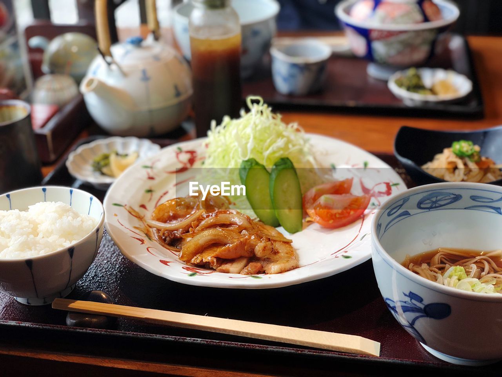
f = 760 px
what length is the white ceramic plate at column 304, row 242
Answer:
23.6 cm
Now determine: the wooden chopstick or the dark wooden tray in background at column 373, row 90, which is farther from the camera?
Answer:
the dark wooden tray in background
Can you estimate how long the small scalloped dish at column 105, row 146 is?
Answer:
8.8 cm
5.8 cm of clearance, enough for the shredded cabbage? Reply YES or NO.
Answer:
NO
